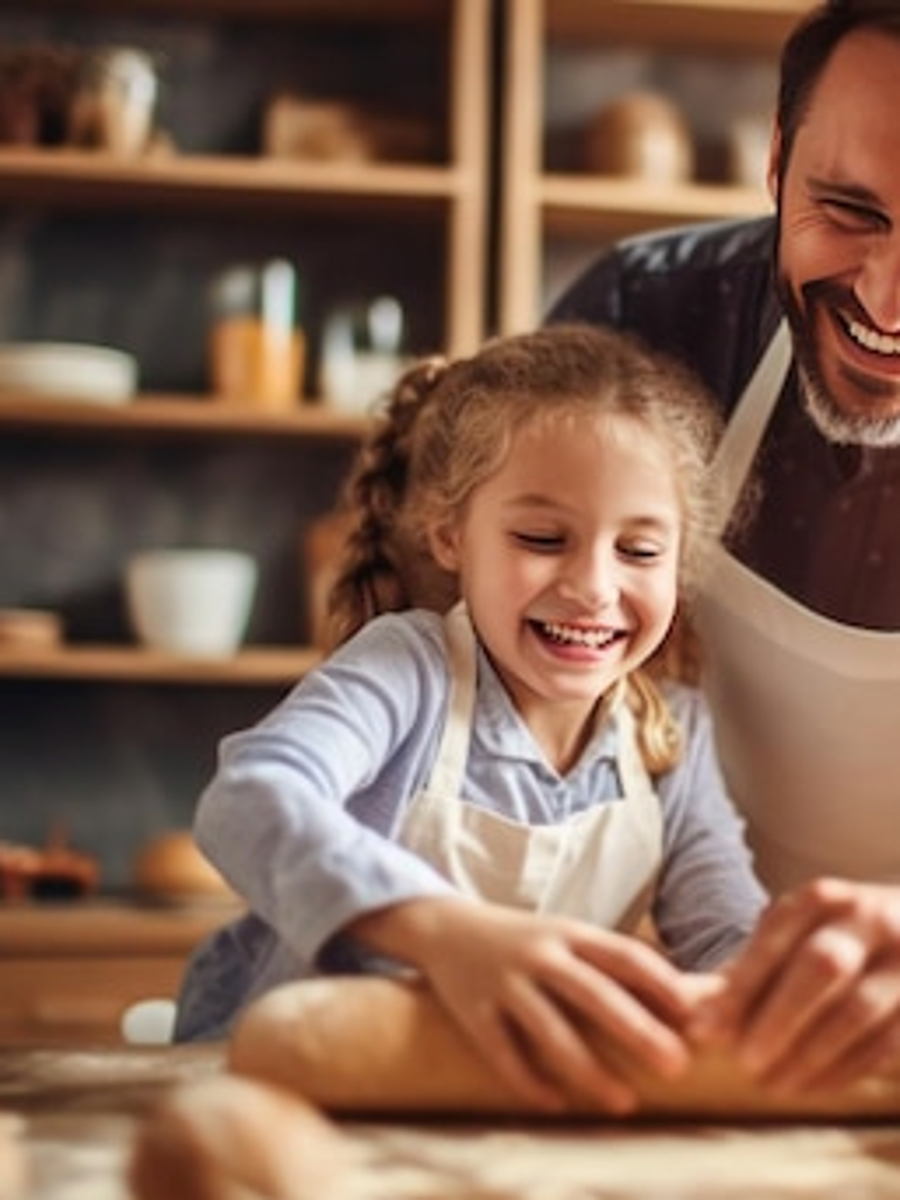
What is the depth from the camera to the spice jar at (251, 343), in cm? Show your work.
Opposite edges: (267, 260), (267, 411)
True size parallel to the image plane ~ 22.8 cm
Size in the image = 411 - 260 = 151 px
Focal length ~ 1860 px
Depth = focal length * true size / size in the image = 1860 * 22.8 / 151 = 280.8 cm
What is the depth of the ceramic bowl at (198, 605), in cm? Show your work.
Opposite edges: (124, 586), (257, 586)
True size parallel to the image plane ~ 19.8 cm
Size in the image = 257 - 124 = 133 px
Depth = focal length * true size / size in the image = 1860 * 19.8 / 133 = 276.9 cm
